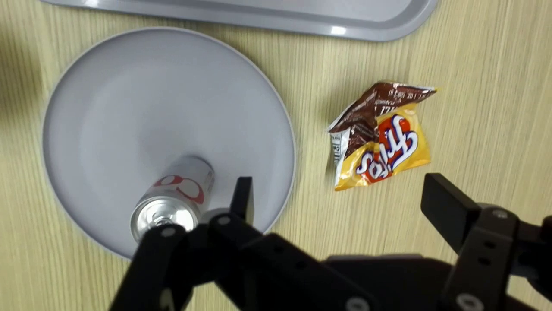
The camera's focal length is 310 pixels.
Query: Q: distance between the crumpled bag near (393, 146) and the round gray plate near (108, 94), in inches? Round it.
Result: 12 inches or so.
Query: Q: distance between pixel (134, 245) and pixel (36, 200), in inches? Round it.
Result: 5 inches or so.
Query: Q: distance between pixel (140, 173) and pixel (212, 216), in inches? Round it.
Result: 10 inches or so.
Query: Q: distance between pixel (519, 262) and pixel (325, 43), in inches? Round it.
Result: 10 inches or so.
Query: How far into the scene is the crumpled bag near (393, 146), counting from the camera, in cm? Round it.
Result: Depth: 34 centimetres.
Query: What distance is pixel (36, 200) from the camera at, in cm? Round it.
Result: Roughly 35 centimetres.
